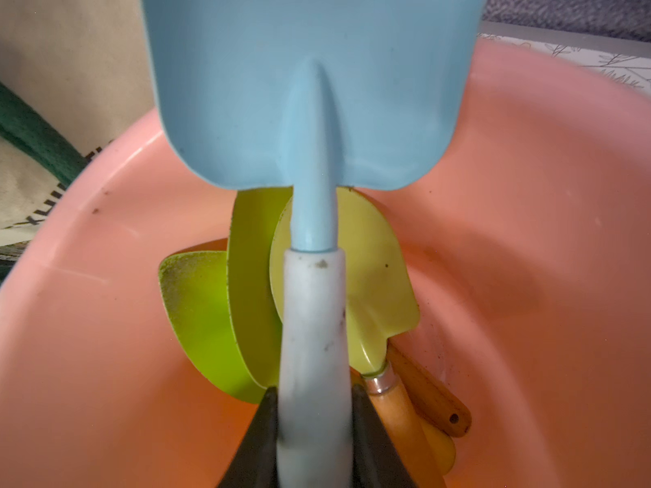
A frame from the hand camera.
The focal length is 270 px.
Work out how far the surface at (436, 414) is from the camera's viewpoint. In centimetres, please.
16 cm
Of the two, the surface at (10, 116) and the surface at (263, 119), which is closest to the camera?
the surface at (263, 119)
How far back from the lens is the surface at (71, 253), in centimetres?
9 cm
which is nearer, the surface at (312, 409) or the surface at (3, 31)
the surface at (312, 409)
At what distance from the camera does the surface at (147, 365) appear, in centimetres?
12 cm
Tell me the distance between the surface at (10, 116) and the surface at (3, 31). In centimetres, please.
3 cm
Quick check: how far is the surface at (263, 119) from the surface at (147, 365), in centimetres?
12 cm
